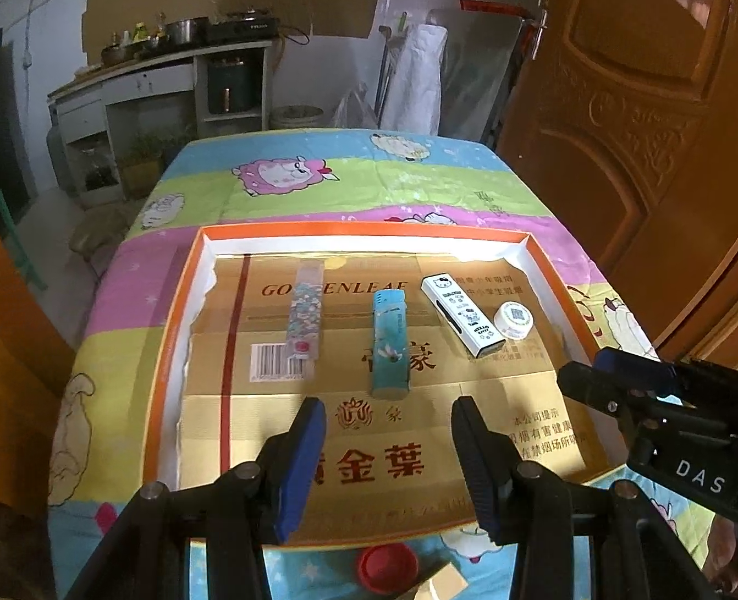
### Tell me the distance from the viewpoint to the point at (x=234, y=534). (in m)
around 0.053 meters

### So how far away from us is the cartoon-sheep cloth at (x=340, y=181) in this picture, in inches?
around 15.1 inches

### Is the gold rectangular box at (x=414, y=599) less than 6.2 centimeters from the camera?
no

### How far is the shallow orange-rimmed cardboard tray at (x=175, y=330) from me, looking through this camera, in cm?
around 19.4 centimeters

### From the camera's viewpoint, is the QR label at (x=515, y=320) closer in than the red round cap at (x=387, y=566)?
no

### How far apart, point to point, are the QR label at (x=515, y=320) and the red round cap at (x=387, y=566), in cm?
around 19.0 centimeters

